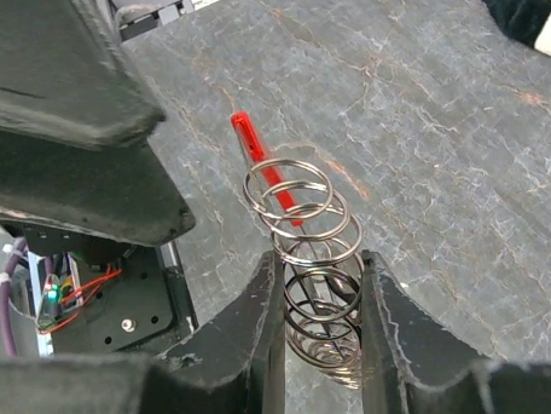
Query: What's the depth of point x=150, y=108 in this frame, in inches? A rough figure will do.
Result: 4 inches.
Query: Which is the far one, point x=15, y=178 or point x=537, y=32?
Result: Point x=537, y=32.
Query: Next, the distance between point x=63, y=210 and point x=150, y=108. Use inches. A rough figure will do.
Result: 2 inches.
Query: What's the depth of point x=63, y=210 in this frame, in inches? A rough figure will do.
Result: 5 inches.
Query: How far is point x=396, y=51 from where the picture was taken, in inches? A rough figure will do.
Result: 19 inches.
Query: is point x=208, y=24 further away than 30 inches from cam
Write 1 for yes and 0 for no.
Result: 0
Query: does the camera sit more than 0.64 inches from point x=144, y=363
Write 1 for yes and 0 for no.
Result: 1
